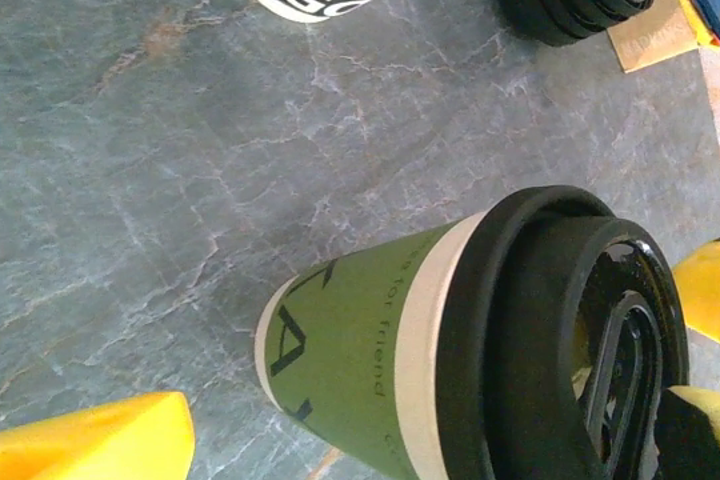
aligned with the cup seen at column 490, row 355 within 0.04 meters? Yes.
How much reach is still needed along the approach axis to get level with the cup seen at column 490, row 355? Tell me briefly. Still 0.011 meters.
